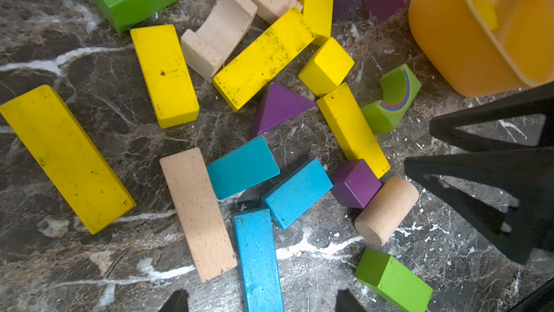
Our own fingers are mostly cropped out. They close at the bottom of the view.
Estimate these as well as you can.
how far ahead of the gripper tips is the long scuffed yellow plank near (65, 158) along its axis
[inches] About 3.0 inches.
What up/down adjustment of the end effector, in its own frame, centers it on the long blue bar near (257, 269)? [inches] Down 2.5 inches.
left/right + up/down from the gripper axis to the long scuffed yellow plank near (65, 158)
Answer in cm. Left 12.3 centimeters; up 2.3 centimeters.
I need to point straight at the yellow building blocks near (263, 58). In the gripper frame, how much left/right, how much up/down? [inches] Right 0.1 inches; up 2.8 inches.
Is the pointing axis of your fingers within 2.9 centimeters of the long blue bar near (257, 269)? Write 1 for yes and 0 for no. 0
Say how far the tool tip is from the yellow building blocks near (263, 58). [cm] About 16.4 centimeters.
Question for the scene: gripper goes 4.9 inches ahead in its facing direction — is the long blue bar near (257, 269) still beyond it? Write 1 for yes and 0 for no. 0
